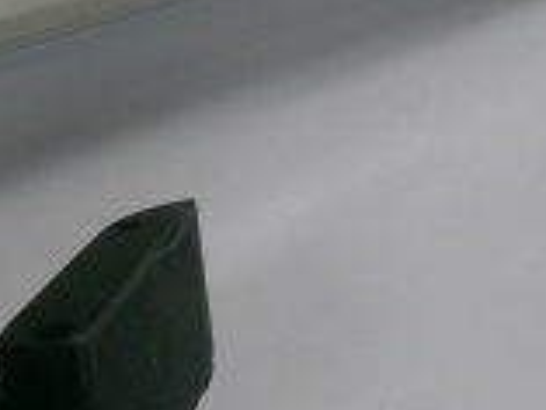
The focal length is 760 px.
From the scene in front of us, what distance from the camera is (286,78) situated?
259mm

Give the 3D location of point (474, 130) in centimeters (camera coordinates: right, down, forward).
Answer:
(7.1, -2.6, 26.0)

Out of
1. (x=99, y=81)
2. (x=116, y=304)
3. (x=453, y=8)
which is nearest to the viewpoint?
(x=116, y=304)

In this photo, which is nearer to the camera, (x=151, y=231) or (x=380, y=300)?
(x=151, y=231)

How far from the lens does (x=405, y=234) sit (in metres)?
0.232

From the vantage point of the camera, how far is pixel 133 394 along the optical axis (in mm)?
85

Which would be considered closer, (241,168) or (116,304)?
(116,304)

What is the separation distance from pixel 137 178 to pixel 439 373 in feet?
0.339

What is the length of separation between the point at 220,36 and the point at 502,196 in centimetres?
10.8

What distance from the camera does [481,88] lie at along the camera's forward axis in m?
0.272

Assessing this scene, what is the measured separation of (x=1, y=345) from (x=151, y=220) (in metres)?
0.031

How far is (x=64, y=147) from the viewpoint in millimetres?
230

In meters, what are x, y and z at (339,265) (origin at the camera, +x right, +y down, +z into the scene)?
(0.020, 0.018, 0.222)

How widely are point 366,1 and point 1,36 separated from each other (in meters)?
0.125

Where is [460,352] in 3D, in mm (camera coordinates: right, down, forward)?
(55, 43, 212)

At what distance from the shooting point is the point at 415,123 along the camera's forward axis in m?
0.258

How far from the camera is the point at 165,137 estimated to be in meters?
0.238

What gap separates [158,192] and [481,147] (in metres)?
0.110

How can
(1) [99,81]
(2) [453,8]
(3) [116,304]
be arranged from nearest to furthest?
(3) [116,304] < (1) [99,81] < (2) [453,8]

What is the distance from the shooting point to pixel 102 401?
0.253ft

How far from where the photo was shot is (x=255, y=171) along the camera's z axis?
0.236 m

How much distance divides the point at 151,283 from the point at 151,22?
185 millimetres
